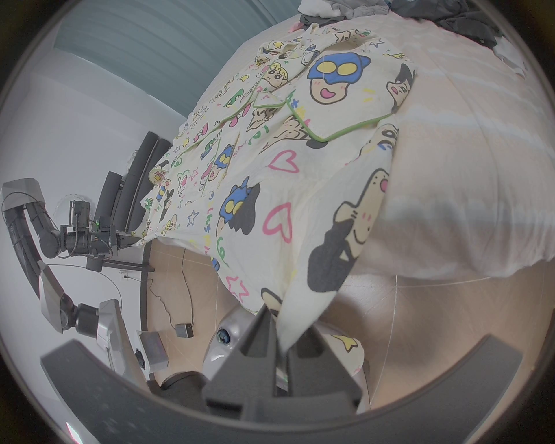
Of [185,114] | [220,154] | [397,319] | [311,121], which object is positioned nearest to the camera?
[311,121]

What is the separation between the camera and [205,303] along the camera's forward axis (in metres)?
0.775

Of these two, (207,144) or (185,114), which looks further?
(185,114)

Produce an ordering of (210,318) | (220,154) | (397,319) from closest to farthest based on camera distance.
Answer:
(220,154), (397,319), (210,318)

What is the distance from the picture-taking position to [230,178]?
13.2 cm

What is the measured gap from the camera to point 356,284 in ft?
1.416

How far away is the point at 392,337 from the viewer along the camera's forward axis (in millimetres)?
315

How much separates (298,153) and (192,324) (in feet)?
3.910

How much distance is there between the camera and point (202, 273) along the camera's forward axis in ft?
2.783

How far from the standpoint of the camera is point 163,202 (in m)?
0.276

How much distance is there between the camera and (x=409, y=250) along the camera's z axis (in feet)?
0.284

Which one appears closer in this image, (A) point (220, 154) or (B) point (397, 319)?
(A) point (220, 154)

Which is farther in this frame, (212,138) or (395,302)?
(395,302)

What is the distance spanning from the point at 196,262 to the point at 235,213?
3.252 ft

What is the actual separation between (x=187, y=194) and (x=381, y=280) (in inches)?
21.63

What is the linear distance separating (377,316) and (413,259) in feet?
1.430

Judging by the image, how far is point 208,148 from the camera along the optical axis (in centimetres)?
19.4

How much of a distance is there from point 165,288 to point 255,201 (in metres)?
1.592

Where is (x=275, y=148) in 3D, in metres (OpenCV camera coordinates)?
(-0.001, -0.052, 0.099)

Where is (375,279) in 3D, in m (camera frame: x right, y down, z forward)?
(0.314, 0.183, 0.406)

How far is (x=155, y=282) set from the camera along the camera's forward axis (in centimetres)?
129.6

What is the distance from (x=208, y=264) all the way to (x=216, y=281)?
0.124 m

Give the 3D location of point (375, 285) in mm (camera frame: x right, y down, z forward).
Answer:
(312, 200, 400)
